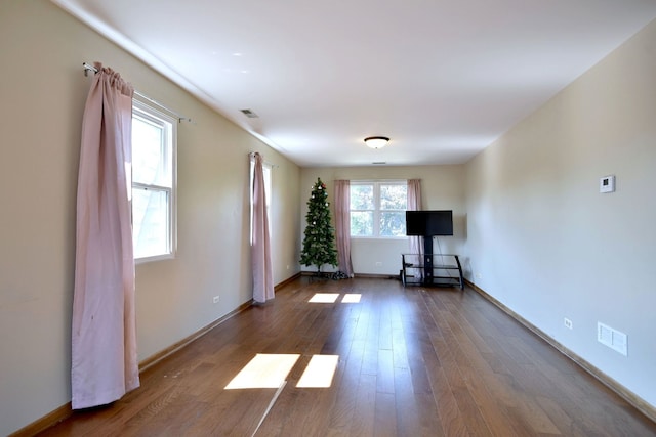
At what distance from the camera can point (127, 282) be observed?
2.32m

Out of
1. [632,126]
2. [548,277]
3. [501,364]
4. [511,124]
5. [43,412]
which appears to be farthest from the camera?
[511,124]

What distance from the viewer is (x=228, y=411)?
2.17 metres

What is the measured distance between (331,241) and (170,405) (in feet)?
16.8

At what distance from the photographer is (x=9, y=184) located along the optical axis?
1.78 meters

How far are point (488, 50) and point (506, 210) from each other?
2.81 meters

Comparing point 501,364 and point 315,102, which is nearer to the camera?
point 501,364

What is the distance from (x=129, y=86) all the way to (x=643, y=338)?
398 centimetres

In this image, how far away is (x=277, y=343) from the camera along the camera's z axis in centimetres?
340

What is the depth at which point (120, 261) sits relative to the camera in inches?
88.4

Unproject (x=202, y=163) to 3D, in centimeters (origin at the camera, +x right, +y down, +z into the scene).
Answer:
(-137, -61, 366)

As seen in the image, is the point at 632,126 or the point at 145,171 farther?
the point at 145,171

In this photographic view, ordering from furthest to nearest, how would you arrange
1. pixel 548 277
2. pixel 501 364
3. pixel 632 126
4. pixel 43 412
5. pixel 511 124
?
1. pixel 511 124
2. pixel 548 277
3. pixel 501 364
4. pixel 632 126
5. pixel 43 412

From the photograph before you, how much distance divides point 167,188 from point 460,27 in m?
2.70

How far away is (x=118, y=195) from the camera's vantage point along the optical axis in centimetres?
225

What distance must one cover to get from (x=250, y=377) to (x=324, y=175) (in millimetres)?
5625

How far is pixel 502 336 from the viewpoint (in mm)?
3633

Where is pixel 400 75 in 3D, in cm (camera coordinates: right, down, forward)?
(63, -126, 294)

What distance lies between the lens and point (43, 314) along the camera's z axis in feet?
6.39

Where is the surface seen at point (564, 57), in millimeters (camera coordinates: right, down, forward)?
(1856, -1264, 2627)

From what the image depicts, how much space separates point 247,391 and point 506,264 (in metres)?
3.90

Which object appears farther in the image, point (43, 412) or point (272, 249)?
point (272, 249)

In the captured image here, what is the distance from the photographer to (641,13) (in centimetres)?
207
